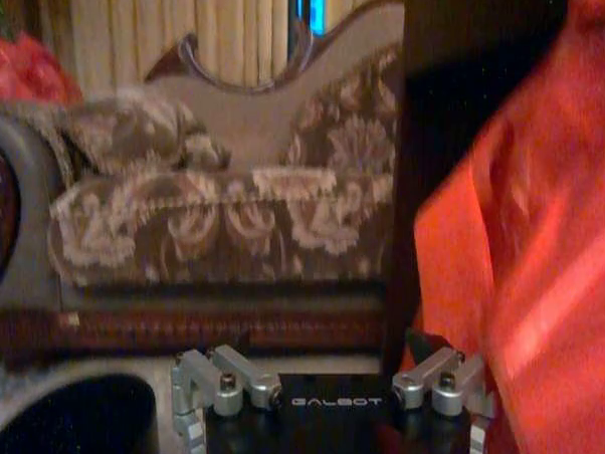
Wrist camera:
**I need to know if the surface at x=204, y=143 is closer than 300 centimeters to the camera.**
yes

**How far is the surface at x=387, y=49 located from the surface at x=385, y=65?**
0.065 meters

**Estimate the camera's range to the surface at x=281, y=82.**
1.785 meters

